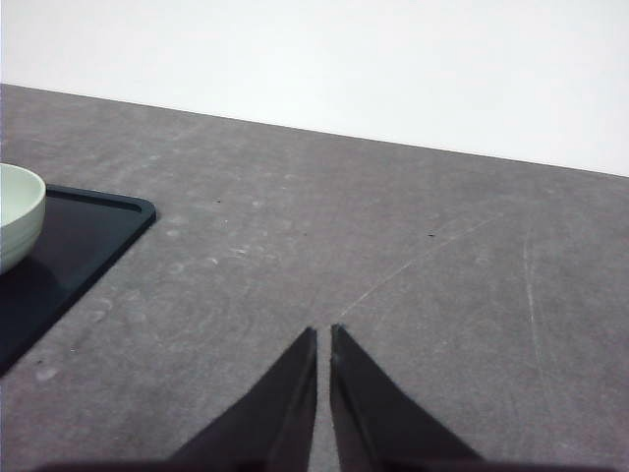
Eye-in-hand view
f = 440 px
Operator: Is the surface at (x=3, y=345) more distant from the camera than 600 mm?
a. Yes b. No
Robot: b. No
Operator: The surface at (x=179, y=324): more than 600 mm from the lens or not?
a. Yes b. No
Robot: b. No
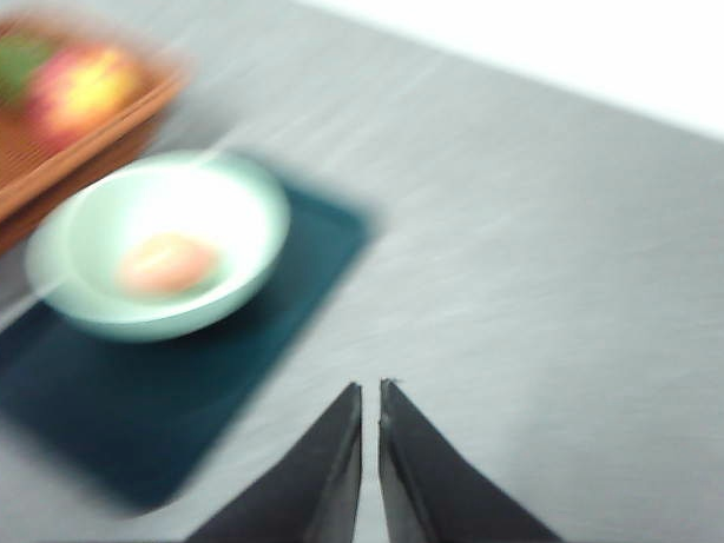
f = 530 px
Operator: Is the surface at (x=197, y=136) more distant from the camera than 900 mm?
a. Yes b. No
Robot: b. No
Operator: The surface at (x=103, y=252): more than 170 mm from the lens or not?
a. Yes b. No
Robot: a. Yes
